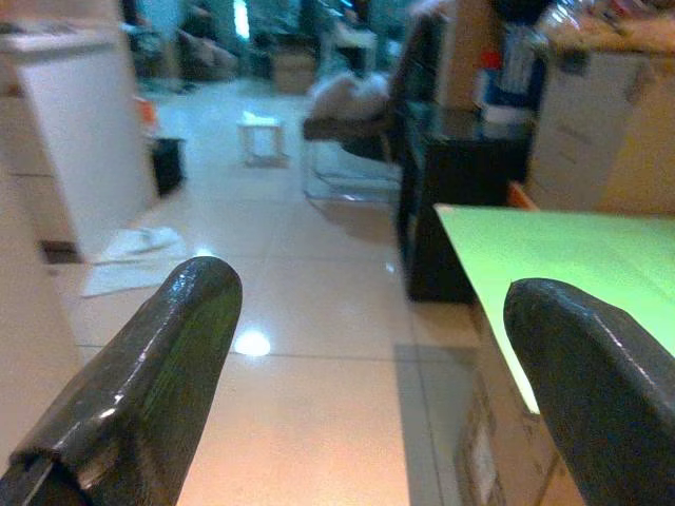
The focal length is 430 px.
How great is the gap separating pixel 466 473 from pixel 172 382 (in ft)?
3.00

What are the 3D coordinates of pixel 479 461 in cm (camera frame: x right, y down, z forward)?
(24.0, 36.8, 75.9)

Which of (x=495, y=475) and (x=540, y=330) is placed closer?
(x=540, y=330)

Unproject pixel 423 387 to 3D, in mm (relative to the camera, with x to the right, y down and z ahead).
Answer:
(200, 338, 1082)

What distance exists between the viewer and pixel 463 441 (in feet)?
2.83

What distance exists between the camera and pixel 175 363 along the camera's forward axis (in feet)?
0.22

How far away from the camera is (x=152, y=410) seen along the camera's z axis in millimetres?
61

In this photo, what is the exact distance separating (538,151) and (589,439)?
1.06 m

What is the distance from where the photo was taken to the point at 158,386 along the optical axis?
0.205ft

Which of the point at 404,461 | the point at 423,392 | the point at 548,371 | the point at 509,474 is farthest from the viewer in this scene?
the point at 423,392

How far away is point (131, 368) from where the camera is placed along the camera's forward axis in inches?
2.43

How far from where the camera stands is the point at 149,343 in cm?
6.6

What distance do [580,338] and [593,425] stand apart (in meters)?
0.01

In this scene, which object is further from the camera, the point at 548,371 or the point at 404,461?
the point at 404,461

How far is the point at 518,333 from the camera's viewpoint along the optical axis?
98 mm

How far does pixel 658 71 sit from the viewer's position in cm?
65.4

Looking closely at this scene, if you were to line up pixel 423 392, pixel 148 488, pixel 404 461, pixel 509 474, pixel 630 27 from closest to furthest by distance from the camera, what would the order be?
1. pixel 148 488
2. pixel 509 474
3. pixel 630 27
4. pixel 404 461
5. pixel 423 392

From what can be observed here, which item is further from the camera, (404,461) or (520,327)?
(404,461)

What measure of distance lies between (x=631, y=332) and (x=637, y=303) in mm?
513

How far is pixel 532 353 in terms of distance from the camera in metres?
0.09

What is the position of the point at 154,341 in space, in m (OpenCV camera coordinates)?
(-0.030, 0.014, 0.067)

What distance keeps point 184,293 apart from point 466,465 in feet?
2.96

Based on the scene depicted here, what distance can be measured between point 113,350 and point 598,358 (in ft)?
0.25
